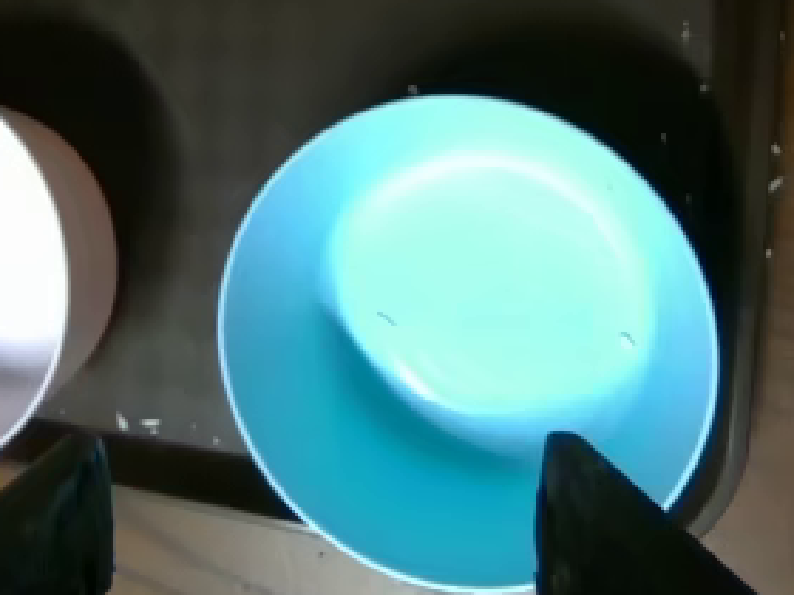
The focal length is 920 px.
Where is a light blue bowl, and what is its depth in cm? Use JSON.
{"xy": [469, 296], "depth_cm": 26.1}
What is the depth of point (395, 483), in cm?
25.0
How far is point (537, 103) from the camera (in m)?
0.256
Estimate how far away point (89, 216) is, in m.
0.282
